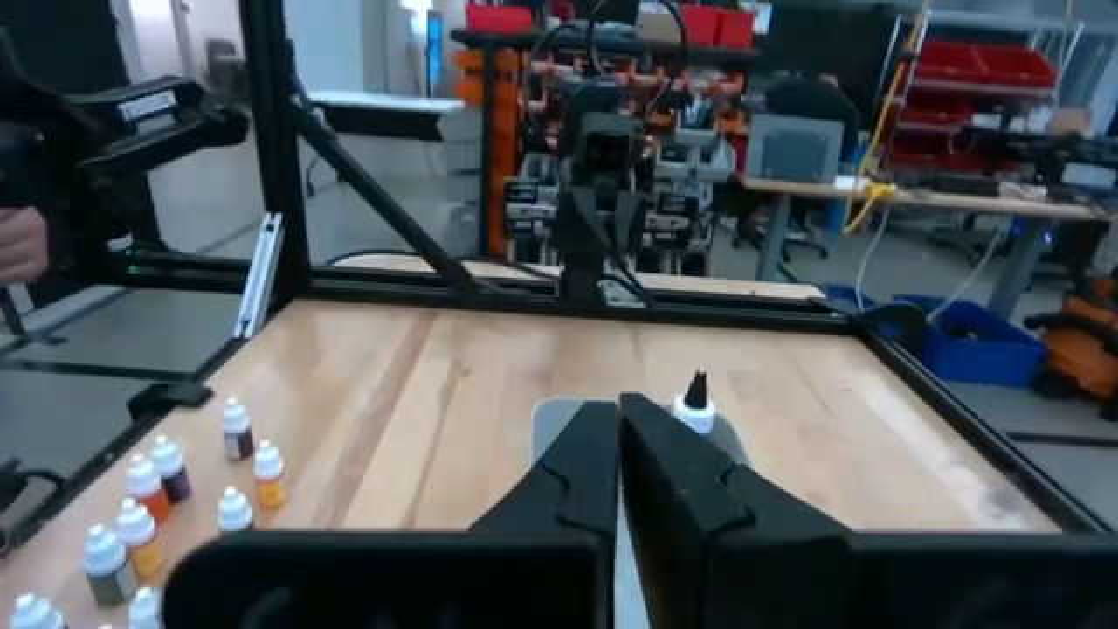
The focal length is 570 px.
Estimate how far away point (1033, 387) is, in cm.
231.1
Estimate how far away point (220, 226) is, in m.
2.91
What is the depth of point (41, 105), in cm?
58.3
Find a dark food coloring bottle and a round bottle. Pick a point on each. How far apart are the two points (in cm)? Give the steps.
Dark food coloring bottle: pixel (168, 462), depth ≈ 37.5 cm
Round bottle: pixel (110, 573), depth ≈ 30.9 cm
Offset across the image ≈ 4.7 cm
Depth offset = 37.5 - 30.9 = 6.6 cm
Total distance = √(offset across the image² + depth offset²) = √(4.7² + 6.6²) = 8.1 cm
